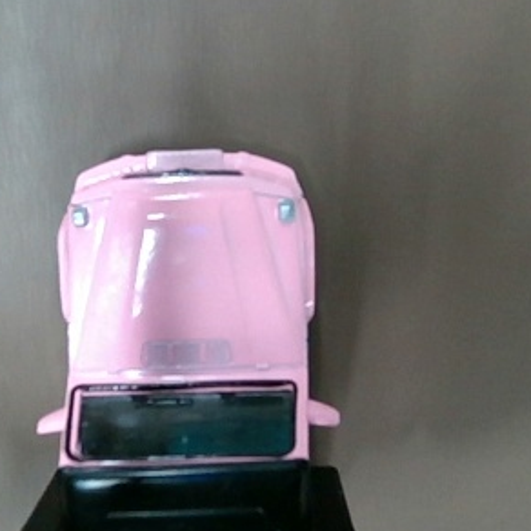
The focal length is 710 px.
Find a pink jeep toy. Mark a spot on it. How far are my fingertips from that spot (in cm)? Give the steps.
Where the fingertips would meet: at (196, 501), depth ≈ 16.4 cm
Pink jeep toy: at (184, 246), depth ≈ 13.9 cm
Forward = object depth − fingertip depth = 13.9 − 16.4 = -2.5 cm
Right of the fingertips ≈ -0.1 cm
Down from the fingertips ≈ -6.0 cm
Straight-line distance = √(forward² + right² + down²) = √((-2.5)² + (-0.1)² + (-6.0)²) = 6.5 cm
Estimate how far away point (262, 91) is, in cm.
15.5
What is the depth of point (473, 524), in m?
0.176
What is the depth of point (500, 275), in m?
0.166
